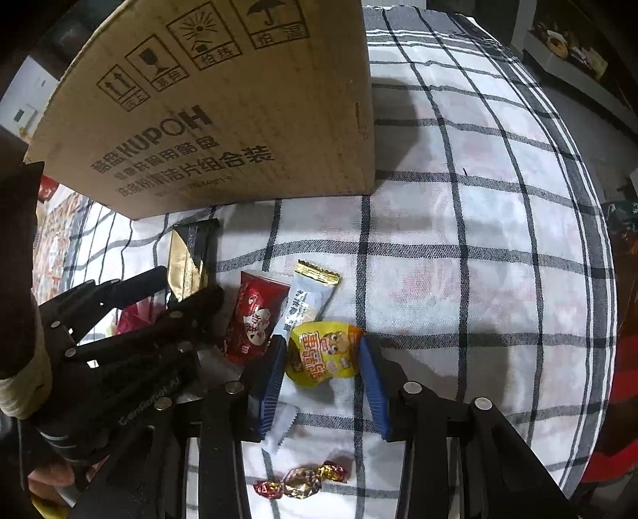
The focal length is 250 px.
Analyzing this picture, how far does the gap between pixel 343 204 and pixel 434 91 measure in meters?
0.15

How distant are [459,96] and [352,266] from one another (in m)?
0.19

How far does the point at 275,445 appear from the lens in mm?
117

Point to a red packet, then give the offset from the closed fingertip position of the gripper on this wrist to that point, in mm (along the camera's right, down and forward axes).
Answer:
(253, 319), offset (-39, -12, 2)

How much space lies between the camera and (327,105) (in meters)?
0.07

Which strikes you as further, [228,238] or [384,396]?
[228,238]

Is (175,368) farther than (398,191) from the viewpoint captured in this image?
No

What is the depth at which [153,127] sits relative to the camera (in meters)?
0.08

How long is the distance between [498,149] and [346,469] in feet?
0.82

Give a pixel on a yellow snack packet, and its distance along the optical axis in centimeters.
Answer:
(323,353), 12.0 centimeters

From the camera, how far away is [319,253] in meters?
0.15

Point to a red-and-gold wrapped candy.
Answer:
[303, 479]

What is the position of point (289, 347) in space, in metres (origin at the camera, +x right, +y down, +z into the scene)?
(-0.018, 0.038, 0.126)

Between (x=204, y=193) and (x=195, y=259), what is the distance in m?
0.05

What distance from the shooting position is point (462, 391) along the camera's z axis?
0.378 ft

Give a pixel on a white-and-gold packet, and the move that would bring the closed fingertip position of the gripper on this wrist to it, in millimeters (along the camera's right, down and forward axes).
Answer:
[307,300], offset (-9, -23, 7)

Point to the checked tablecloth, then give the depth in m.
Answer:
[479,240], 0.130 m

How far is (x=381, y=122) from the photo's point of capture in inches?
6.30

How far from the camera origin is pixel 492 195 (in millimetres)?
132

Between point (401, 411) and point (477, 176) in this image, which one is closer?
point (401, 411)

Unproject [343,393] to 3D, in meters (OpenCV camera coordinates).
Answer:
(0.012, 0.068, 0.130)

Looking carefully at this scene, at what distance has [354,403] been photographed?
0.420 feet
